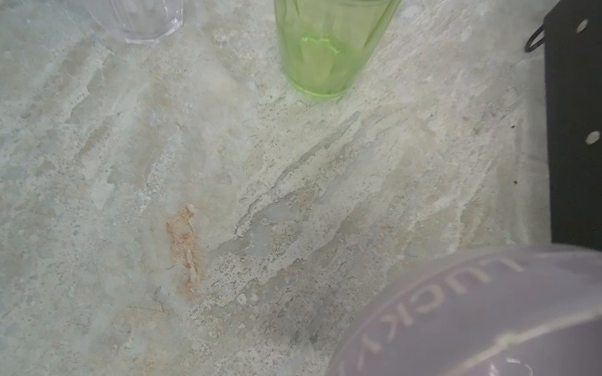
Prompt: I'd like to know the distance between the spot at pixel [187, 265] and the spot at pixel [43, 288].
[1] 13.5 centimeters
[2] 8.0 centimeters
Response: [2]

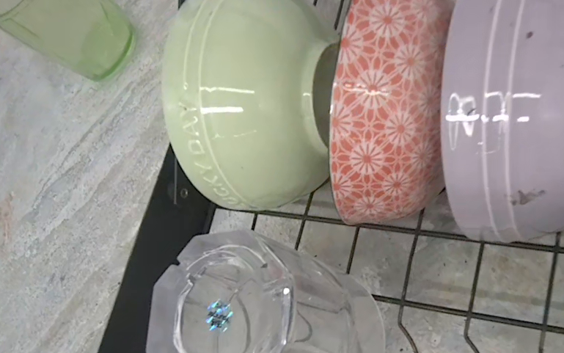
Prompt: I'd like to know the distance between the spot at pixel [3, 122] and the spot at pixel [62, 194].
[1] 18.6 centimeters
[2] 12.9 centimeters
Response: [2]

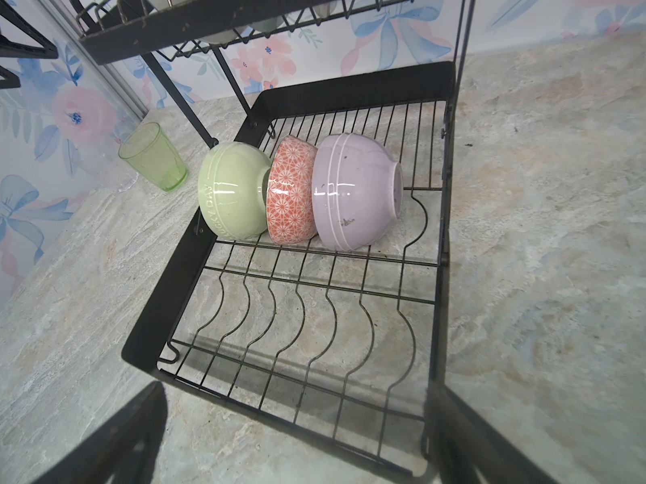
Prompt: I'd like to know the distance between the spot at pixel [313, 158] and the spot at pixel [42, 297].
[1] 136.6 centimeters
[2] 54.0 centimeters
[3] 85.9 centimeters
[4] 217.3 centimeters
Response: [2]

